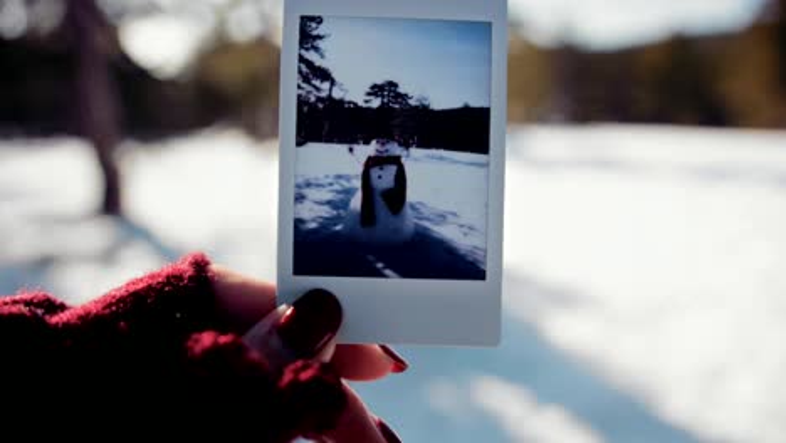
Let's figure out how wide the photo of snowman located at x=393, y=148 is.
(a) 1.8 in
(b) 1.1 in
(a) 1.8 in
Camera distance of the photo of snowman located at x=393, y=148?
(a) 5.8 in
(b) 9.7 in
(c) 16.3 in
(b) 9.7 in
